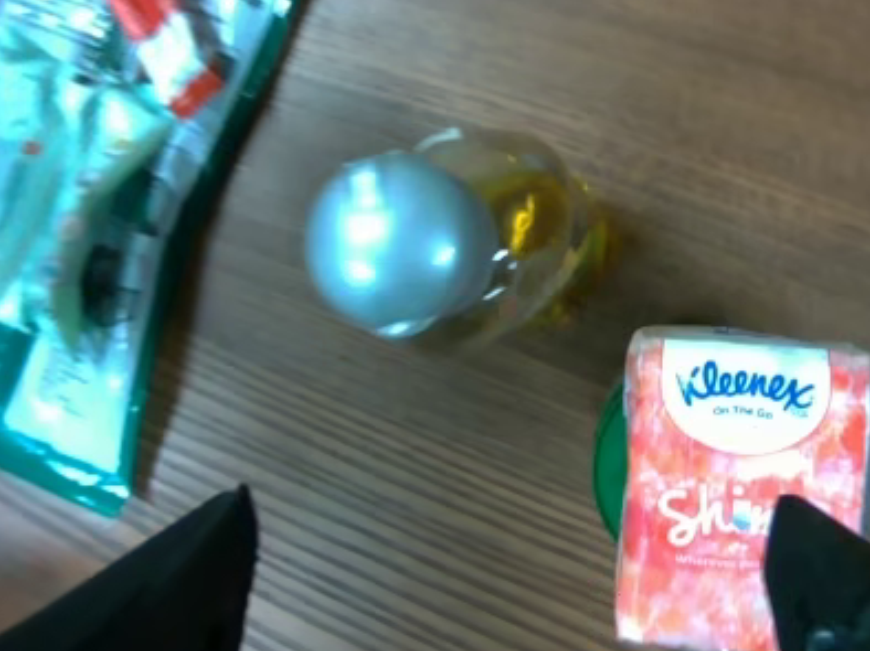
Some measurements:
Homework: in the wrist camera image, how far above or below the gripper axis is the small bottle @ (440, 237)? Tell me briefly.
0.024 metres up.
How far would my fingertips travel in a straight line to get to the Kleenex pack @ (738, 495)? Tell me briefly.
0.088 metres.
right shift needed to reach the small bottle @ (440, 237)? (yes/no)
No.
